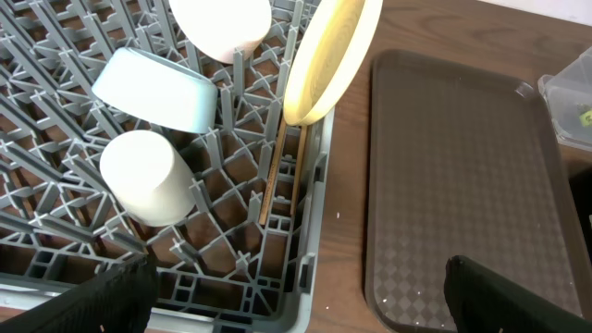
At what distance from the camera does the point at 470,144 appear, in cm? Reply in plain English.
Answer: The point at 470,144 has a depth from the camera of 45 centimetres.
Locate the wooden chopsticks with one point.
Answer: 271,180
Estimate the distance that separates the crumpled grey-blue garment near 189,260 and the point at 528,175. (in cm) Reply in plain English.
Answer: I can't spot any crumpled grey-blue garment.
